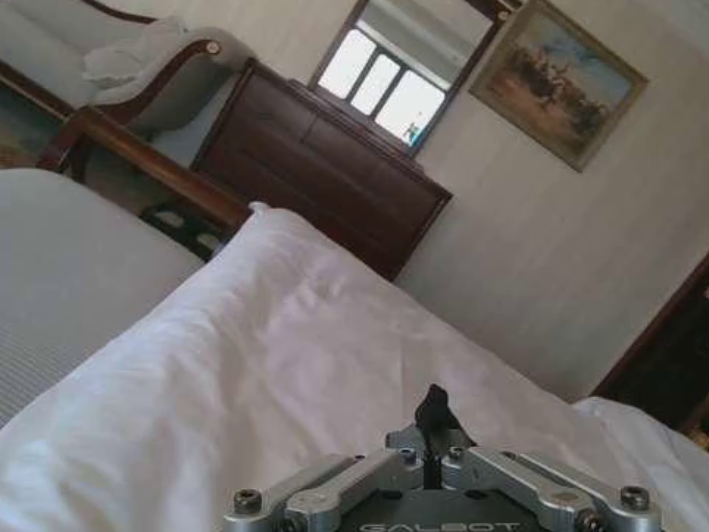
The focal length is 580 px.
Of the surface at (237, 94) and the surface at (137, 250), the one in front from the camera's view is the surface at (137, 250).
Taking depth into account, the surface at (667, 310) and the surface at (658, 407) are 0.60 metres apart.
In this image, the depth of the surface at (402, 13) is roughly 3.10 metres.
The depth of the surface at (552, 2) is 3.08 metres.
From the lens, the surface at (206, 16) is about 3.16 metres away.
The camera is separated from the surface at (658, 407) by 3.38 metres.
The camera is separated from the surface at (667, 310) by 3.34 metres.
